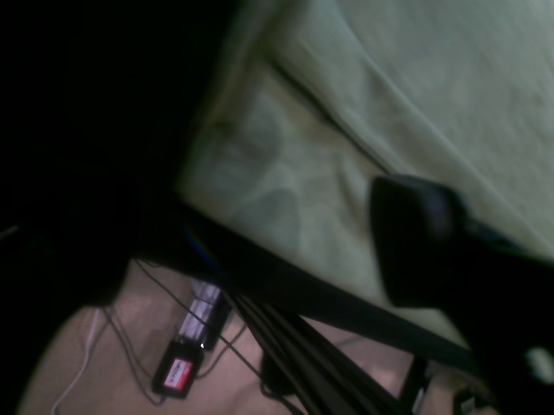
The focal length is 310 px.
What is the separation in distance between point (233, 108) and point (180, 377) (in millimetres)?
949

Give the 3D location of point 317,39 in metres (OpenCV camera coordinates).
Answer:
(0.019, -0.080, 0.150)

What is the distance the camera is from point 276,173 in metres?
0.147

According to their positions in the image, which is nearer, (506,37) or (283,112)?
(283,112)

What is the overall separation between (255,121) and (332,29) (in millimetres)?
61

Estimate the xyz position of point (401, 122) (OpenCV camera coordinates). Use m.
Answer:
(0.068, -0.046, 0.175)

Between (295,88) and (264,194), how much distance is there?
0.052 m

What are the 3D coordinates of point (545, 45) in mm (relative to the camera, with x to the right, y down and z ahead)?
(180, -109, 218)

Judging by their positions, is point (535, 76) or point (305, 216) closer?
point (305, 216)

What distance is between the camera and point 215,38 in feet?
0.435

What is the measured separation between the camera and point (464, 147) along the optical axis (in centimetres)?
19.6

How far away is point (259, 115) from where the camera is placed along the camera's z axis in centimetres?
14.2

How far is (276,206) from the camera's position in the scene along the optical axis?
0.488ft

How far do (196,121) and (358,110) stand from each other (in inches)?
3.27

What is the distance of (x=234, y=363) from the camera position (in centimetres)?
98.7

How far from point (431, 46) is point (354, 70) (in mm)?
56

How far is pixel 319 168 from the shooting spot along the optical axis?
15.7 cm

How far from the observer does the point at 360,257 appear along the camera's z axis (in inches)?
6.82

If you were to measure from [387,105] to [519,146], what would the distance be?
0.114 m

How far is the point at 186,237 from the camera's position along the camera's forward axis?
13.7 cm
